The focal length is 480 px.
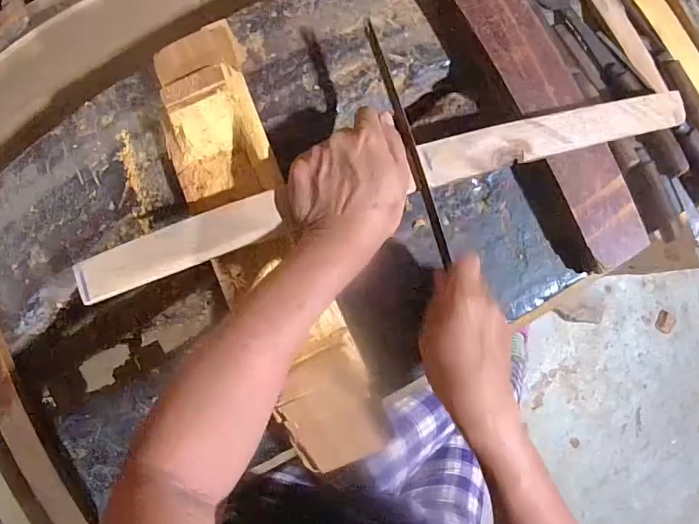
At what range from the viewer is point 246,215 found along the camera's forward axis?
36.3cm

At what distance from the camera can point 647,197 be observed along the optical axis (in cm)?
41.0

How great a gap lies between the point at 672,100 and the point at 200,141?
450mm

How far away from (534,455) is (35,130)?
941 millimetres

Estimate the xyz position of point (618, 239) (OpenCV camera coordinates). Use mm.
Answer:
(251, -23, 398)

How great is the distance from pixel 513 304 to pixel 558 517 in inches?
7.96

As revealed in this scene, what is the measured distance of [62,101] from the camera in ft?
2.371

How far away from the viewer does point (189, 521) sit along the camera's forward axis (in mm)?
220

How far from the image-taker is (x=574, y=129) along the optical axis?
1.237ft

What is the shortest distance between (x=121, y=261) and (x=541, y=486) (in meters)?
0.375

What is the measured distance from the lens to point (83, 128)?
0.412m

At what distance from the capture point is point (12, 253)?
40.7 cm

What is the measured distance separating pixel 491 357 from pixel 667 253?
1.608 ft

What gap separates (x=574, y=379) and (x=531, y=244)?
2.815 ft

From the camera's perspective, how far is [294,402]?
1.256 ft

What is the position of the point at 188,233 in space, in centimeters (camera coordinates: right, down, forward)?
(-12.6, -2.3, 35.8)

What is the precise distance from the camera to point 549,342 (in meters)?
1.103

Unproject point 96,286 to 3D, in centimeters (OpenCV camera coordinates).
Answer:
(-21.4, 1.8, 36.1)
